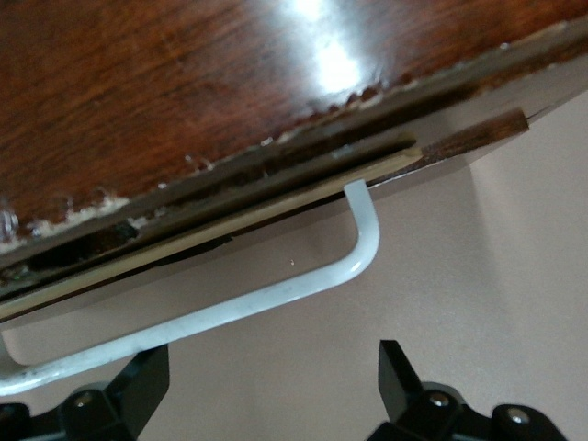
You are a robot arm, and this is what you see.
The gap from the gripper tips to the white handle at pixel (19, 378) is around 0.098 m.
